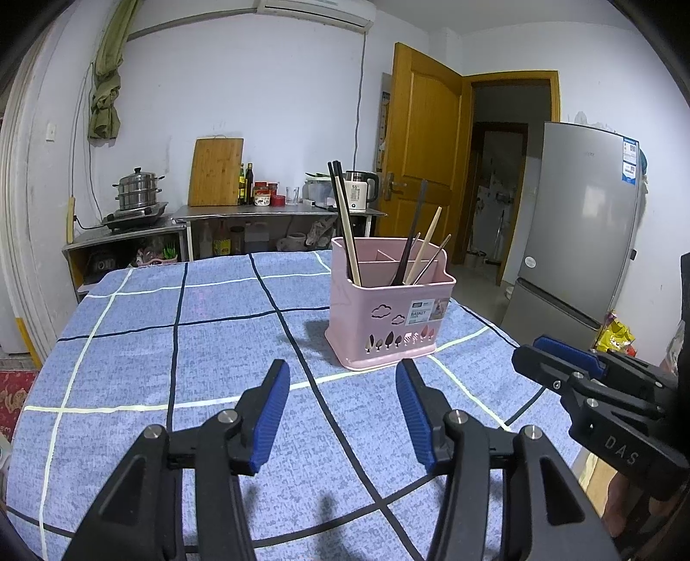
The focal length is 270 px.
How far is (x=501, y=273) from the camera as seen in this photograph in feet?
9.027

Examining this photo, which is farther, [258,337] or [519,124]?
[519,124]

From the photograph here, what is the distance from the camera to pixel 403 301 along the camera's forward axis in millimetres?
296

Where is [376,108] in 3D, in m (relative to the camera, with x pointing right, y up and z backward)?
(0.265, 1.413, -1.615)

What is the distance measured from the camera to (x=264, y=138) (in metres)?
1.429

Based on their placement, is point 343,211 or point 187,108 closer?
point 343,211

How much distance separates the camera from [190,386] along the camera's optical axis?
0.824ft

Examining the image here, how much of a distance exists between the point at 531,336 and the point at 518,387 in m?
0.924

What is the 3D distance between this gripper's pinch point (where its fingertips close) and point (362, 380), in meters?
0.178

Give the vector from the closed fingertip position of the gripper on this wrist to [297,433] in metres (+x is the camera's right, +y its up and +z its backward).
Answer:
(-0.041, -0.093, -0.093)

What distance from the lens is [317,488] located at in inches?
6.82

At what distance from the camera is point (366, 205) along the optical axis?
4.974 ft

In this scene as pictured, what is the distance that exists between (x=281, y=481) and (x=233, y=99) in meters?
1.846

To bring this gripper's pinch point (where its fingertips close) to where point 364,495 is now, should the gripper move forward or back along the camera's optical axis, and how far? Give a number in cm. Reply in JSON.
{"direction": "forward", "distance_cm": 3.9}

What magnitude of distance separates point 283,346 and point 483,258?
3795 mm

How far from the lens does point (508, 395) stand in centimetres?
27.7

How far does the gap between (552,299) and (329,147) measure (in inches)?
63.82

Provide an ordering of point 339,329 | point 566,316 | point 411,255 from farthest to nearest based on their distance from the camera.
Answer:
point 566,316 → point 411,255 → point 339,329

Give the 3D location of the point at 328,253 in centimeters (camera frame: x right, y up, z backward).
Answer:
(-3.3, 11.3, -69.7)

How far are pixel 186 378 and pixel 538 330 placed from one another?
125.6 centimetres

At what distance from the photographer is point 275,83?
1.274 meters

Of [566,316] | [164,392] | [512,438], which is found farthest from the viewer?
[566,316]

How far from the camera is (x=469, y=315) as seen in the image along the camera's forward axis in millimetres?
453

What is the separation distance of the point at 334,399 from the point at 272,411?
19.1cm

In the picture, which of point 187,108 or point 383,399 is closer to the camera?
point 383,399

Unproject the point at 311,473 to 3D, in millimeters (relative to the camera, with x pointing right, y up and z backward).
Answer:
(-25, -148, -186)

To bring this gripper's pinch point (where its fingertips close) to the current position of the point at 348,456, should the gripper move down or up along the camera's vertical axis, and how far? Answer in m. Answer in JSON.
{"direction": "down", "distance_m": 0.106}
